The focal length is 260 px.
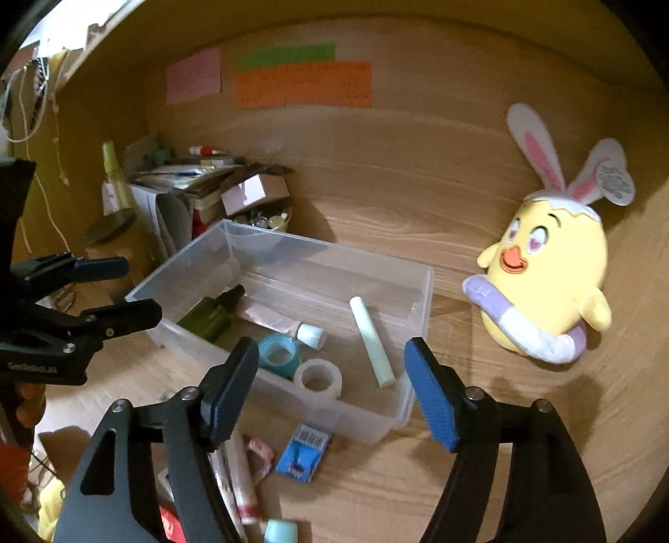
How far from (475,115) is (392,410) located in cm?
33.0

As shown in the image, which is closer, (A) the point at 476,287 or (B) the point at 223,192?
(A) the point at 476,287

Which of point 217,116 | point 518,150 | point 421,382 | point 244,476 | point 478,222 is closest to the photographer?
point 421,382

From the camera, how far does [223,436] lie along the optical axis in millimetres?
65

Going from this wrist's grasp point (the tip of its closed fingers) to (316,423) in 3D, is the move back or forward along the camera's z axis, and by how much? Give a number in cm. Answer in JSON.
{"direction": "forward", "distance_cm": 5.6}

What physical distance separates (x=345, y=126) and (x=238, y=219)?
19.1 centimetres

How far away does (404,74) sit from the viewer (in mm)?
226

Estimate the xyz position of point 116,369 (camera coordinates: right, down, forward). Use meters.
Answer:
(-0.247, 0.105, 0.209)

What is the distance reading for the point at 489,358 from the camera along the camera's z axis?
0.237 m

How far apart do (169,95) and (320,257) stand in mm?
440

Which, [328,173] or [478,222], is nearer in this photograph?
[478,222]

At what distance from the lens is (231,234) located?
31.3cm

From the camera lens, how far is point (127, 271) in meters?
0.176

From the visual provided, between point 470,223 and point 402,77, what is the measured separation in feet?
0.687

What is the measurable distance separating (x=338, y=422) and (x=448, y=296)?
8.99 inches

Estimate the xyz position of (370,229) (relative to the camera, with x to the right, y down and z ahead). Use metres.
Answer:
(0.059, -0.072, 0.371)

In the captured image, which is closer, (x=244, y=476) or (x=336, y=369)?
(x=244, y=476)

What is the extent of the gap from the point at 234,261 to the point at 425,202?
10.62 inches

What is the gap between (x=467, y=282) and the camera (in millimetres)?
260

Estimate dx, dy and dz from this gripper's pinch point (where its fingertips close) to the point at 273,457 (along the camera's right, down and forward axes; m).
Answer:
(-0.047, 0.108, 0.038)

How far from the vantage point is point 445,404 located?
0.231ft

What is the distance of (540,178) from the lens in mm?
226

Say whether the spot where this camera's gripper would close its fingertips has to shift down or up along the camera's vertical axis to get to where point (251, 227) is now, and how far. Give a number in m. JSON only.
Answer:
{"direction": "up", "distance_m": 0.096}

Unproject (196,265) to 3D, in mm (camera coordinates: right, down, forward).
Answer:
(-156, -15, 274)

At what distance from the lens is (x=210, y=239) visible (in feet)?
0.943

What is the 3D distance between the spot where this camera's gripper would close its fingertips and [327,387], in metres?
0.098

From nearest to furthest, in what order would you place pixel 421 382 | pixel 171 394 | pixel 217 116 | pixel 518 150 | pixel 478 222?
pixel 421 382, pixel 171 394, pixel 518 150, pixel 478 222, pixel 217 116
